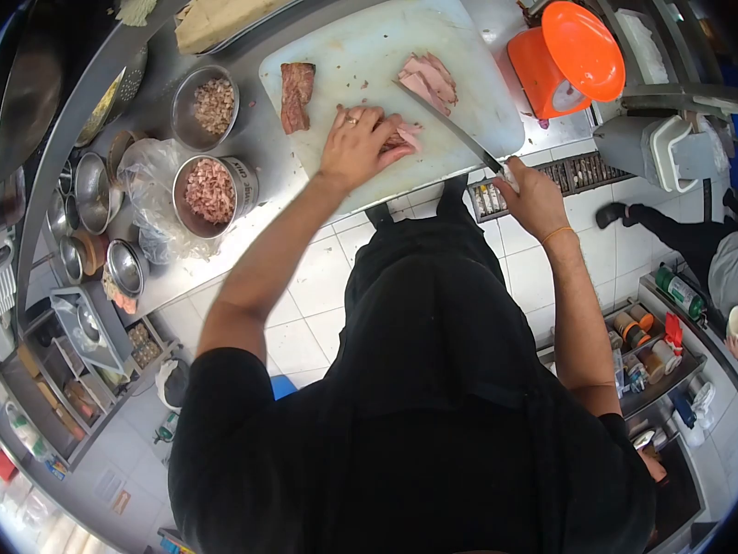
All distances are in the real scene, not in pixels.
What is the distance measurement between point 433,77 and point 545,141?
0.811 ft

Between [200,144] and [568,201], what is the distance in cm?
165.6

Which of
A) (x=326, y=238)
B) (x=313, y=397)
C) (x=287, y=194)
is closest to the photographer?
(x=313, y=397)

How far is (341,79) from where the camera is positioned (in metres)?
0.39

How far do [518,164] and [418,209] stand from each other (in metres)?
1.00

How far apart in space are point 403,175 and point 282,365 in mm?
1749

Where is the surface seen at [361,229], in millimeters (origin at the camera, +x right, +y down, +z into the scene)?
(-37, -236, 1403)

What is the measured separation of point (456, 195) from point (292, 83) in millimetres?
950

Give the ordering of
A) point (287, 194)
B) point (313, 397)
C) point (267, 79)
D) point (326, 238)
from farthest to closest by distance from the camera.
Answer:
point (326, 238) → point (287, 194) → point (267, 79) → point (313, 397)

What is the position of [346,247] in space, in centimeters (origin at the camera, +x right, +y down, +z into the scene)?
(-11.6, -15.0, 145.2)

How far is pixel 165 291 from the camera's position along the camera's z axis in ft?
2.18

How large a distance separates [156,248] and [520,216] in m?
0.74

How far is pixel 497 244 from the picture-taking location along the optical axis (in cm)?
135.9

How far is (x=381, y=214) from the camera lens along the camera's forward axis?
1362 millimetres

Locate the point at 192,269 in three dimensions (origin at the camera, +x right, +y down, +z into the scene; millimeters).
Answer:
(-452, -21, 628)

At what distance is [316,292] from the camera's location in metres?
1.58

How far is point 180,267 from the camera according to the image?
24.61 inches

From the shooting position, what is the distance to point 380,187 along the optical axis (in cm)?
47.3

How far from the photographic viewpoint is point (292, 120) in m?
0.41

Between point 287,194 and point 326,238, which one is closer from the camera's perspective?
point 287,194

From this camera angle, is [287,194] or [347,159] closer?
[347,159]

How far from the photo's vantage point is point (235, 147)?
49.4cm

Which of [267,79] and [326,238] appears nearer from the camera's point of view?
[267,79]
